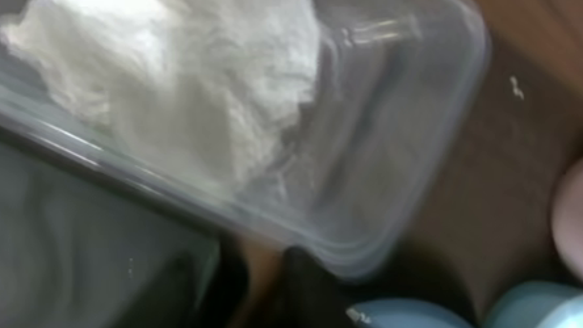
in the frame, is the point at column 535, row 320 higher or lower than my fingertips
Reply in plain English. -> The point at column 535, row 320 is lower in the frame.
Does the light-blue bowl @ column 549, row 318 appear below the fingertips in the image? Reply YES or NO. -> YES.
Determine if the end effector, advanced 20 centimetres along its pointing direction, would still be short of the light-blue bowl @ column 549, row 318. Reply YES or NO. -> NO
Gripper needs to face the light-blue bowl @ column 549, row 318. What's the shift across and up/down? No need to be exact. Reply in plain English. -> The offset is 22 centimetres to the right and 18 centimetres down.
